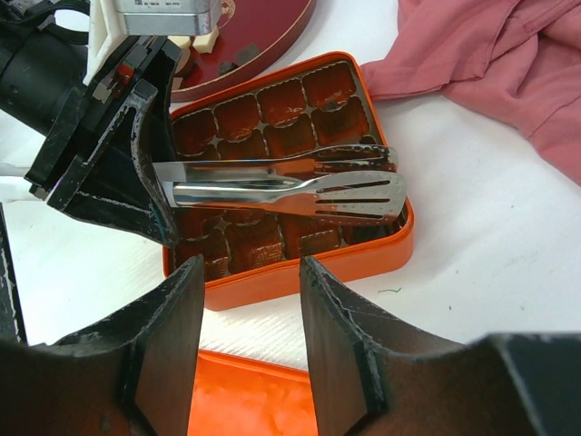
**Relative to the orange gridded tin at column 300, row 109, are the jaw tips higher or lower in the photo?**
lower

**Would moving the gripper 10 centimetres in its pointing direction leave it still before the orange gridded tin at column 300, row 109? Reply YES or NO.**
YES

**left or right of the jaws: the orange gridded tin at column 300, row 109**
right

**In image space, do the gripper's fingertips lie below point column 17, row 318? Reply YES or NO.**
NO

